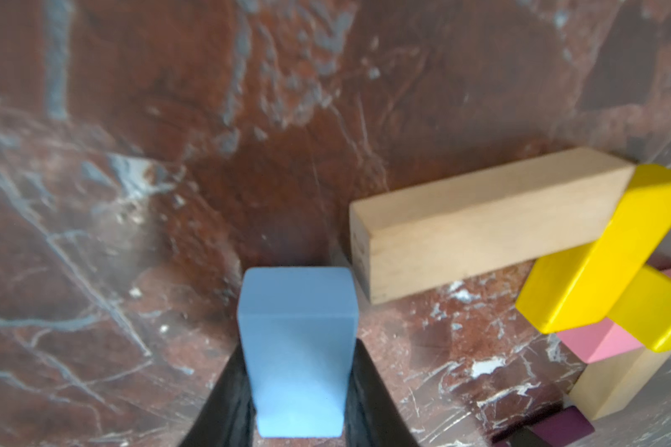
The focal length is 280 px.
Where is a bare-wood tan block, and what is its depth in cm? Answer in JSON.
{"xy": [442, 231], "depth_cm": 7.0}
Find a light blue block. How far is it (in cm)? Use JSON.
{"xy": [297, 306], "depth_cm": 6.8}
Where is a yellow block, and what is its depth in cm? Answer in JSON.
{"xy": [576, 284], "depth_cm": 9.6}
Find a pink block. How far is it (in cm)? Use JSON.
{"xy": [598, 341], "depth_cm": 12.1}
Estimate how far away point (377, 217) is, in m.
0.070
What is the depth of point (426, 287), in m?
0.079
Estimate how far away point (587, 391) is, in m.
0.171
